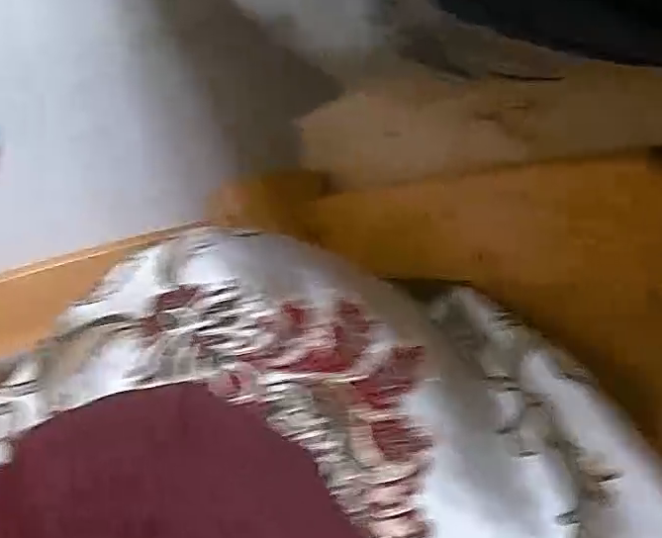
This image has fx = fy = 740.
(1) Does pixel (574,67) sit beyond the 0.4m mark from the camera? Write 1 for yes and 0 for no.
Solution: 0
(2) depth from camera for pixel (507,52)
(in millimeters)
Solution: 259mm
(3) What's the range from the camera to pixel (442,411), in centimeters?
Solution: 31.2cm
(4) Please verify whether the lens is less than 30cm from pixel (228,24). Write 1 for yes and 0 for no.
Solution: 0
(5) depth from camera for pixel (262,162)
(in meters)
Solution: 0.621m
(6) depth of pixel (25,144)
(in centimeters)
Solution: 54.4cm
